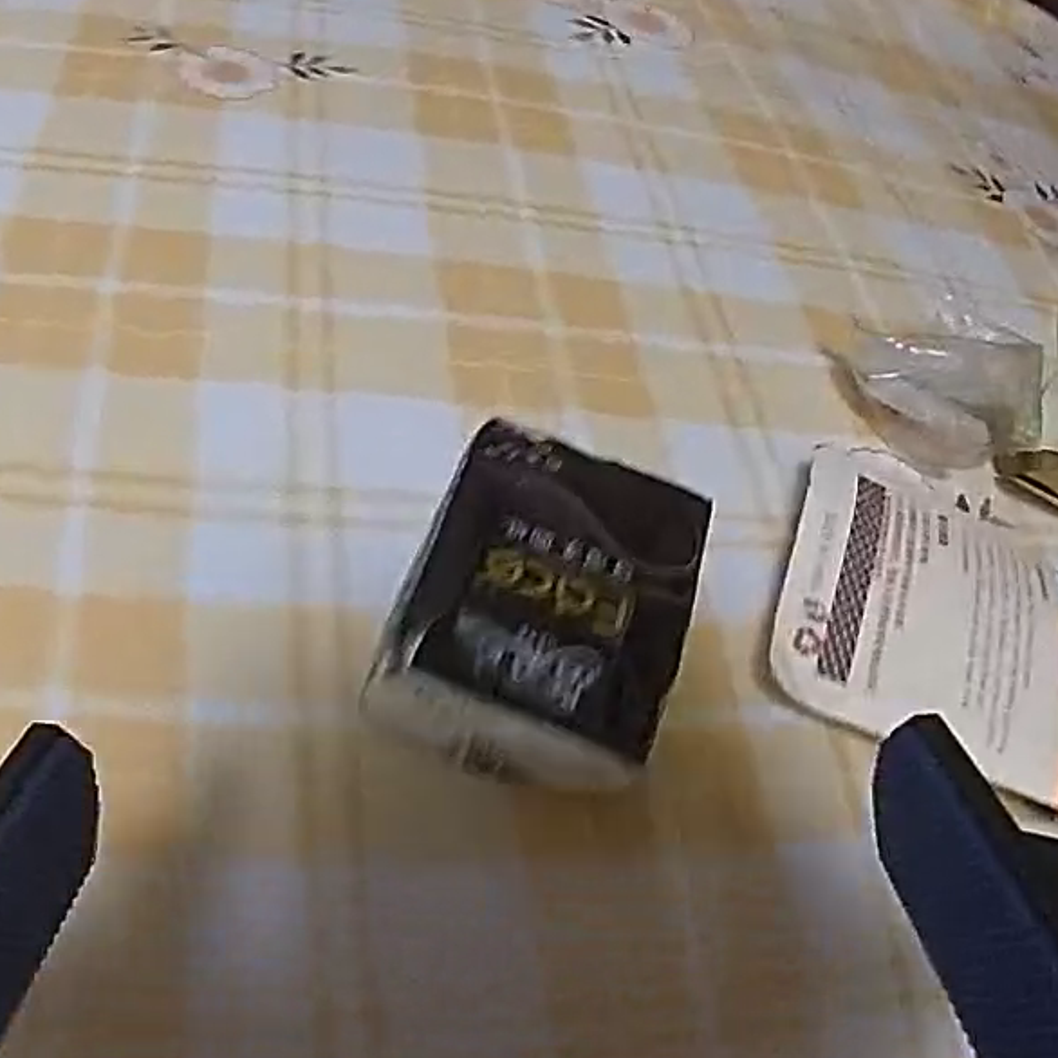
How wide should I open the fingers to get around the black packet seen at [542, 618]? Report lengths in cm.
5.0 cm.
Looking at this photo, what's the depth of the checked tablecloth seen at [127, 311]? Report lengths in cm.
23.6 cm.
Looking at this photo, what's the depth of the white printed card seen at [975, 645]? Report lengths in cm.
21.3 cm.
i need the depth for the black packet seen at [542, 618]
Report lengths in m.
0.185 m.
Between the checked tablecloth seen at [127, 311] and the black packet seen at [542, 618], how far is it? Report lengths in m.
0.117 m.
